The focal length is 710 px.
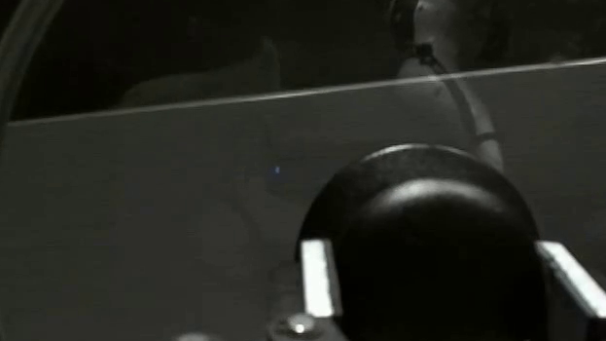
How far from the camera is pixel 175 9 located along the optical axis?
0.667 feet

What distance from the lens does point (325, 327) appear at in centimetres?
12.5

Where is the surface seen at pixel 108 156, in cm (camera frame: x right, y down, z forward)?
(-5.7, -0.4, 20.7)

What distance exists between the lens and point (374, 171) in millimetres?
163

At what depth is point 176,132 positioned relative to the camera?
209mm

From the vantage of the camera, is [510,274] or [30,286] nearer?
[510,274]

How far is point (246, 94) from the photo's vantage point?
21.0cm

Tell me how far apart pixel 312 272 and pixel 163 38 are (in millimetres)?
92

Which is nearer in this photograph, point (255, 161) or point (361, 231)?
point (361, 231)

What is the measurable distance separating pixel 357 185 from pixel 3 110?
0.326ft

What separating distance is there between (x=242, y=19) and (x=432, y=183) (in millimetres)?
83

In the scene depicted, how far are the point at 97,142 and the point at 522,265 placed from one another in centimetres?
12.3

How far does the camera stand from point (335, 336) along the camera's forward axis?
0.402ft

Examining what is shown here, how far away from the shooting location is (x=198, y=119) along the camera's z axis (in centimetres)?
20.9

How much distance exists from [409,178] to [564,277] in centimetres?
3.8

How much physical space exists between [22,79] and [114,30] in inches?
1.12

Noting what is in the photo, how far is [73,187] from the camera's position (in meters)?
0.207

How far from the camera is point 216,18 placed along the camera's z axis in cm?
20.5

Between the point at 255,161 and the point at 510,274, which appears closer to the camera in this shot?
the point at 510,274

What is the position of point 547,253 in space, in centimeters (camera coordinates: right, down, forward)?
(5.4, 1.9, 15.8)

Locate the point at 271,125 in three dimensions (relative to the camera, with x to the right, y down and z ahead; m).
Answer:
(-0.009, -0.013, 0.211)
